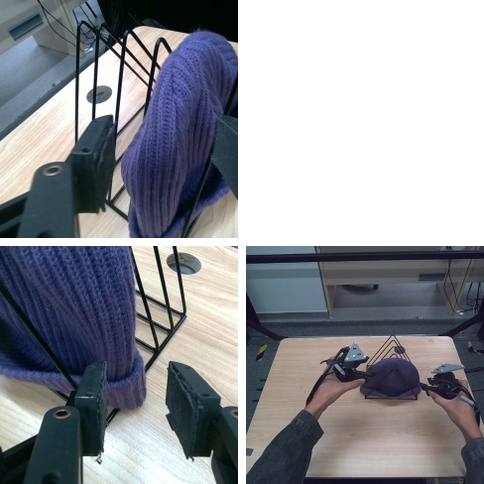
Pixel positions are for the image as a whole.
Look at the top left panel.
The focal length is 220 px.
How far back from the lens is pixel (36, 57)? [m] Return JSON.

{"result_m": 1.784}

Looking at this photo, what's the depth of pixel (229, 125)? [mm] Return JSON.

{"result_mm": 83}

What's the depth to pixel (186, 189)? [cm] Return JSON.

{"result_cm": 17.6}

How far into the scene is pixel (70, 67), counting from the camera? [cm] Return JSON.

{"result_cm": 159.7}

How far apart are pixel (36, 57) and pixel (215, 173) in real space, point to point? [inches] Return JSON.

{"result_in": 71.8}

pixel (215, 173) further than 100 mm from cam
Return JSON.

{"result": true}

